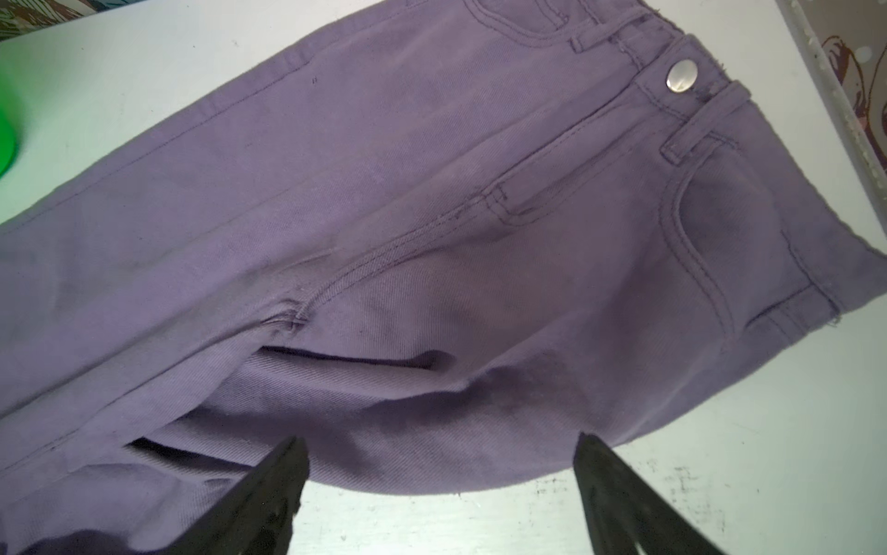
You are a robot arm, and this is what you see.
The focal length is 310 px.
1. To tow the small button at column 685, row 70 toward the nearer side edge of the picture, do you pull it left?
no
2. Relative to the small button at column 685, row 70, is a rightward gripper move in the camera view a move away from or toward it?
toward
